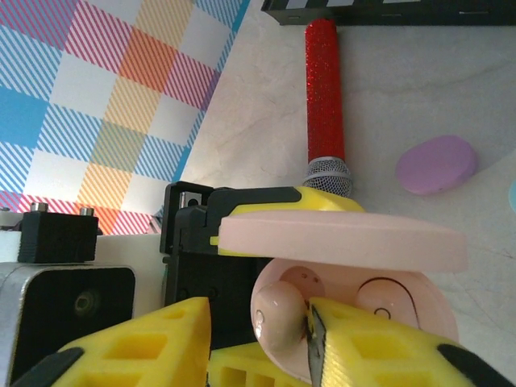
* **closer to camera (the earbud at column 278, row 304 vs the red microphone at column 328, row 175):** the earbud
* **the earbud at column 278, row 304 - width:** 1.7 cm
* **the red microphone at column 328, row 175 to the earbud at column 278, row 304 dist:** 22.8 cm
